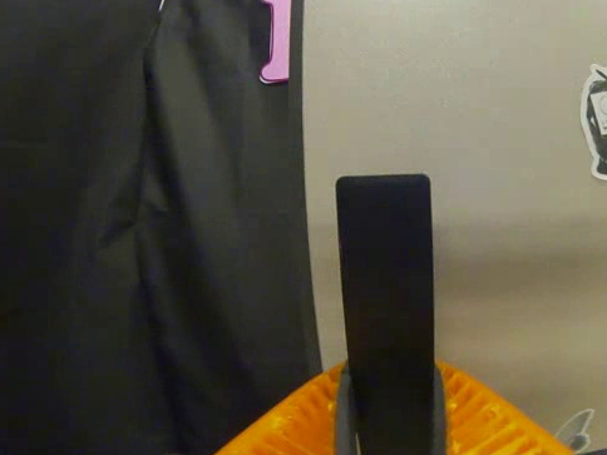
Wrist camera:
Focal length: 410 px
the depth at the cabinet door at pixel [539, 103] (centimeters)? around 14.1 cm
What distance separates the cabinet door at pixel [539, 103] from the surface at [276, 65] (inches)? around 39.4 in
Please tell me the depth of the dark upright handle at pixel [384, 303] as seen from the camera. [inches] around 5.1 in
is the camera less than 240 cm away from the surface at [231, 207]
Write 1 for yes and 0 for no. 1
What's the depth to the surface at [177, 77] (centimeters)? around 112.5 cm
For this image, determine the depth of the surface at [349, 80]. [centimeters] around 16.7 cm
